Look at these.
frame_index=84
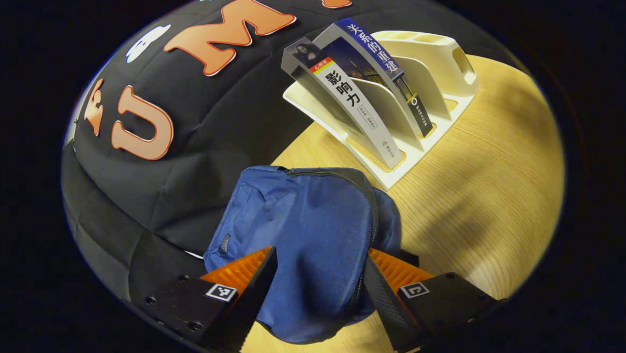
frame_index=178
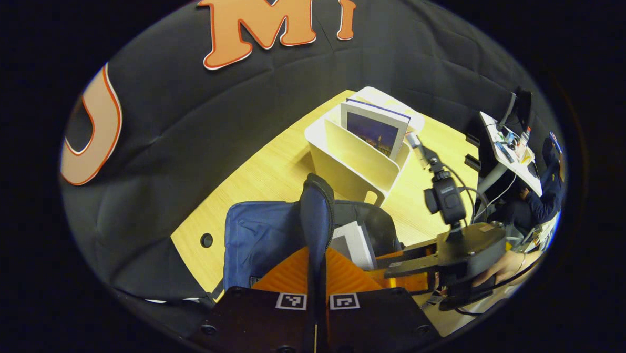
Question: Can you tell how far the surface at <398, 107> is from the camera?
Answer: 469 mm.

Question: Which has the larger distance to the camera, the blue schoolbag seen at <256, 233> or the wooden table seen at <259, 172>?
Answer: The wooden table.

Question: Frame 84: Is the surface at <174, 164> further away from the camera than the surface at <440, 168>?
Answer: Yes.

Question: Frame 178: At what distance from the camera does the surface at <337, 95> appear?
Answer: 791 mm.

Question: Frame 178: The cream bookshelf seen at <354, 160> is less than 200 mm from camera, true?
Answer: No.

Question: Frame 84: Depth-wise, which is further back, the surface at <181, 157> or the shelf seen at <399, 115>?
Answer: The surface at <181, 157>.

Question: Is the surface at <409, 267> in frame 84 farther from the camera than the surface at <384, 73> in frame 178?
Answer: No.

